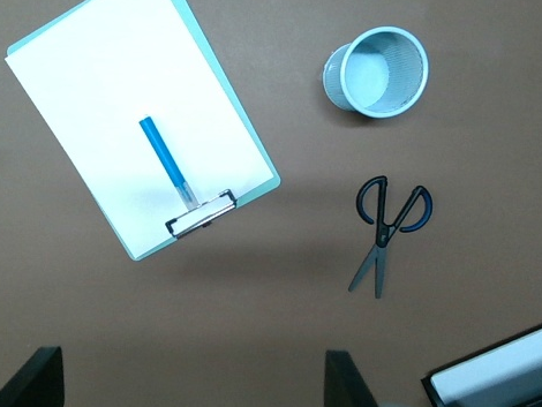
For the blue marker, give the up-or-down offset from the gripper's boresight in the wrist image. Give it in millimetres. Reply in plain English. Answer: The blue marker is 67mm up.
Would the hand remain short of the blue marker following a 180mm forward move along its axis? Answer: Yes
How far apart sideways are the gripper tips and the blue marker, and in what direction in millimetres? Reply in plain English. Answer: My estimate is 64mm to the left.
